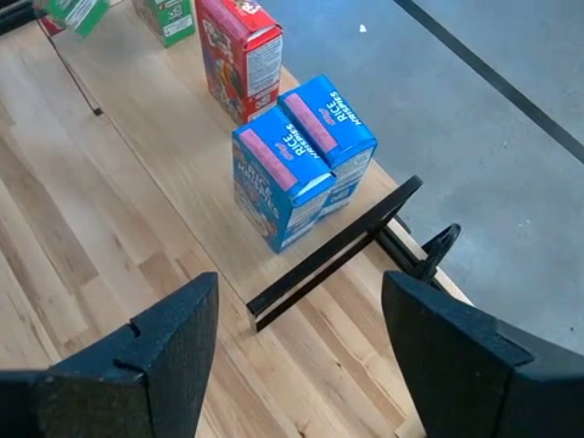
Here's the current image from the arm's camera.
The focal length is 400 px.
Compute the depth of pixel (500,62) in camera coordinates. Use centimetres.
182.7 centimetres
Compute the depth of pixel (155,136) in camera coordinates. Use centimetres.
40.8 centimetres
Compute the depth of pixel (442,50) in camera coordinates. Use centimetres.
183.1 centimetres
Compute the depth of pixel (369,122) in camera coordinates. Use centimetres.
165.2 centimetres
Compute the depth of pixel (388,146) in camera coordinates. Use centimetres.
161.7 centimetres
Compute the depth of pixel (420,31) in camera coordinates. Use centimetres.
186.3 centimetres
